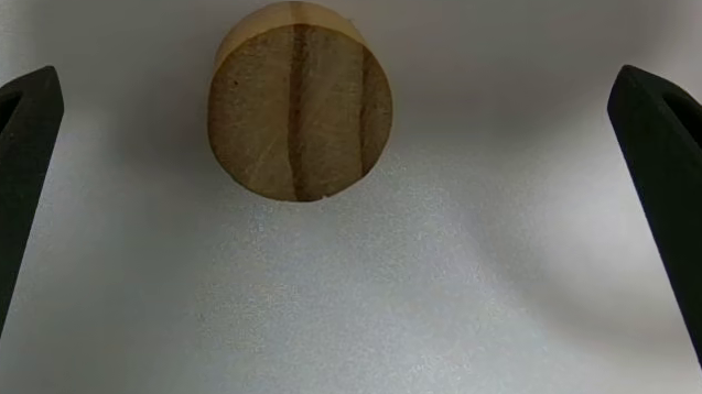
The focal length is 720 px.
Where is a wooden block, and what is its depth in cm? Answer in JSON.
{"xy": [302, 95], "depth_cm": 11.9}
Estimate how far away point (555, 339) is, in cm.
16.3
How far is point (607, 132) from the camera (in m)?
0.148
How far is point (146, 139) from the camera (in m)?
0.144
